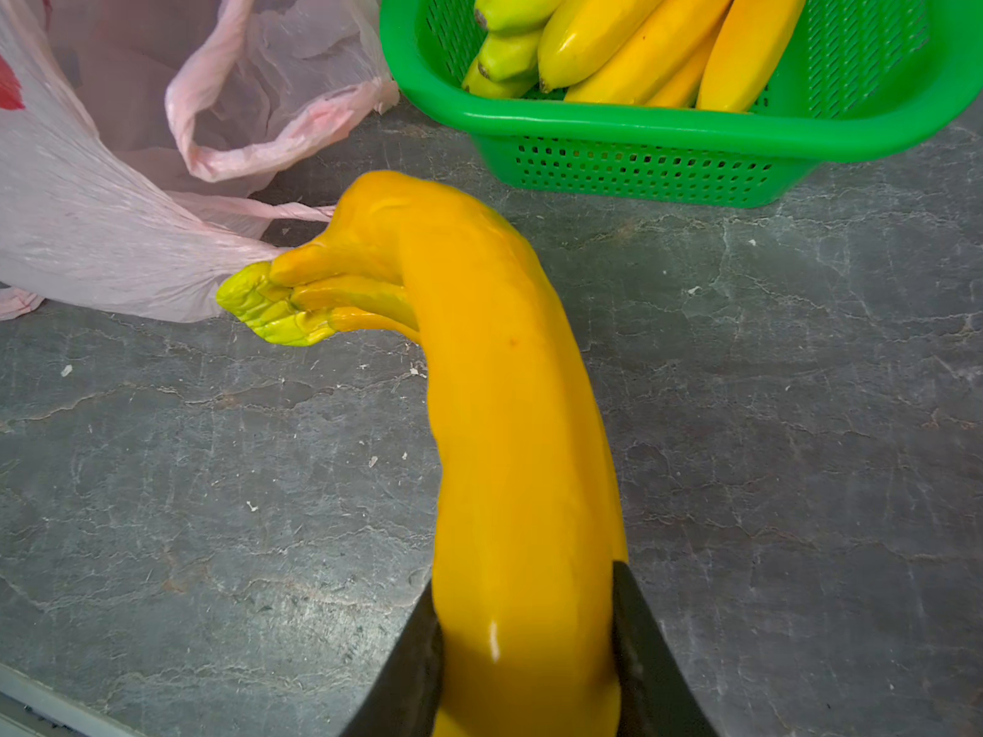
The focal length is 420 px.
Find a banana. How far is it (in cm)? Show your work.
Position in the image: (635, 87)
Opposite edges: (633, 34), (671, 74)
Span in pixels = sqrt((671 - 633)**2 + (74 - 34)**2) = 55 px
Physical span ~ 2.7 cm
Depth = focal length * physical span / span in pixels = 420 * 2.7 / 55 = 20.6 cm
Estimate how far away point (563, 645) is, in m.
0.064
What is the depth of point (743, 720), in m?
0.204
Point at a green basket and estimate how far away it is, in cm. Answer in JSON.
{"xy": [883, 69], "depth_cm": 21.1}
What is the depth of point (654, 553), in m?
0.225
